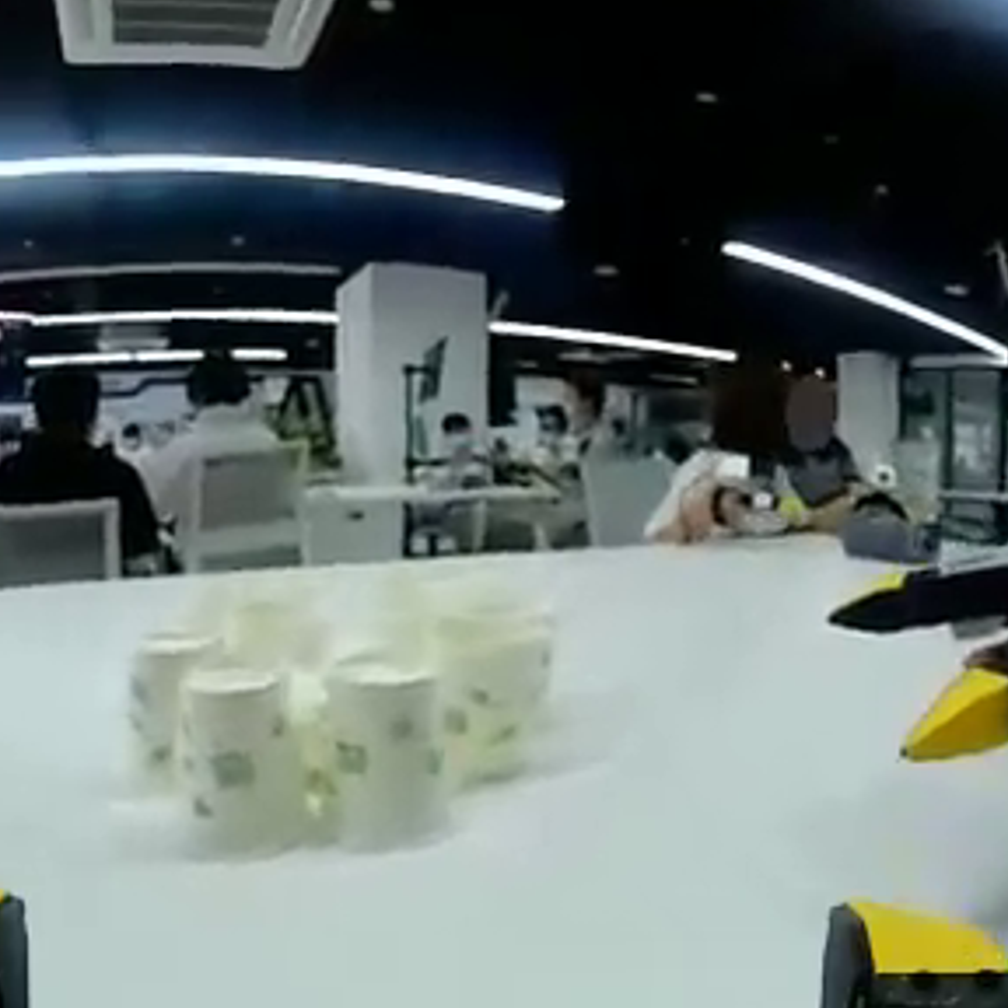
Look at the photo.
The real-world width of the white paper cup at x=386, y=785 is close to 0.053 metres.
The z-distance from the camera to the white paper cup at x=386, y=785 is 0.340 metres.
